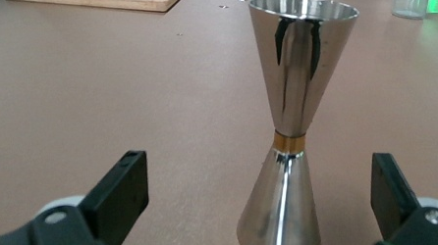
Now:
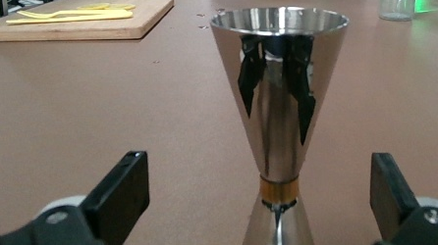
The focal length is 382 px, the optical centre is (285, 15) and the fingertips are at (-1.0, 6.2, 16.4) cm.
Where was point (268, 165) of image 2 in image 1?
[282, 121]
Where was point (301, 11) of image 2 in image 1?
[320, 1]
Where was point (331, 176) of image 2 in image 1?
[333, 148]
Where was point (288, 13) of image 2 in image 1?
[310, 2]
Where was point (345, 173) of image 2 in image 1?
[345, 147]
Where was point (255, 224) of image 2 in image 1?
[267, 169]
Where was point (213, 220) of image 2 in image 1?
[229, 169]
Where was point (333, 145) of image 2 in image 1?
[336, 122]
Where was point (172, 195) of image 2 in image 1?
[193, 147]
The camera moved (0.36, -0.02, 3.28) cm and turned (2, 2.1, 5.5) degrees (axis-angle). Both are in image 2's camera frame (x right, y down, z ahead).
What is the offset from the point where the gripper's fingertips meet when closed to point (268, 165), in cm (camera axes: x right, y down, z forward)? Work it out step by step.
In image 1: (282, 121)
Lens distortion: small
Without the rotation = (282, 121) rotated by (-2, -2.1, -5.5) degrees = (279, 136)
Disparity in y = 136 - 165 = -29 px
Pixels from centre = 136 - 15 = 121 px
Depth = (focal length * move down - pixels from centre * move ahead) / disparity = (382 * (-0.02) - 121 * 3.28) / (-29) = (-7.64 - 396.88) / (-29) = -404.52 / (-29) = 13.9 cm
Right of the camera = (x - centre x) * depth / focal length = (268 - 285) * 13.9 / 382 = -0.6 cm
Down from the camera = (y - centre y) * depth / focal length = (165 - 15) * 13.9 / 382 = 5.5 cm
From the fingertips = (right, down, depth) - fingertips = (-0.6, 5.5, 13.9) - (-1.0, 6.2, 16.4) = (0.4, -0.7, -2.5) cm
Between the fingers? yes
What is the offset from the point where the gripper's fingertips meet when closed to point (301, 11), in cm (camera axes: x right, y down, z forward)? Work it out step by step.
In image 1: (320, 1)
Lens distortion: small
Without the rotation = (320, 1) rotated by (-2, -2.1, -5.5) degrees = (305, 12)
Disparity in x = 305 - 301 = 4 px, too small to triangulate
Estimated depth: about 15.9 cm
Right of the camera = (x - centre x) * depth / focal length = (301 - 285) * 15.9 / 382 = 0.7 cm
Down from the camera = (y - centre y) * depth / focal length = (11 - 15) * 15.9 / 382 = -0.2 cm
From the fingertips = (right, down, depth) - fingertips = (0.7, -0.2, 15.9) - (-1.0, 6.2, 16.4) = (1.7, -6.4, -0.5) cm
Between the fingers? no
